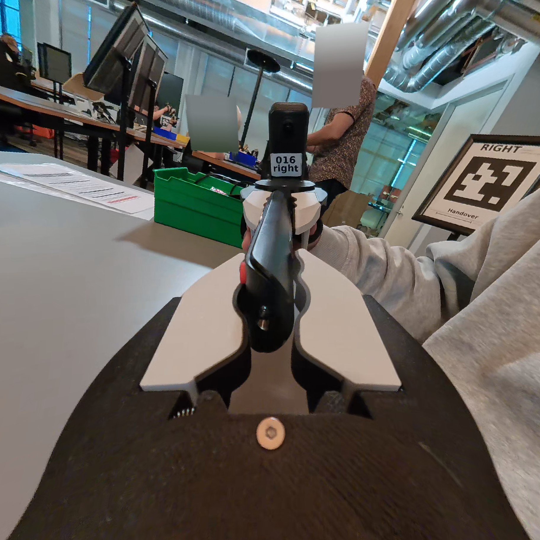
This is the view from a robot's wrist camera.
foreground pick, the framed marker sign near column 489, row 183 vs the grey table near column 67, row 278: grey table
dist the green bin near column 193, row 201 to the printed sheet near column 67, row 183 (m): 0.31
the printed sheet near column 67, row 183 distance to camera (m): 0.54
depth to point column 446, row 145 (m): 3.04
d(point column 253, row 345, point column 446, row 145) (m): 4.07
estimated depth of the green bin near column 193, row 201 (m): 0.48
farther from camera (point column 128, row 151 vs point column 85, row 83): point column 128, row 151
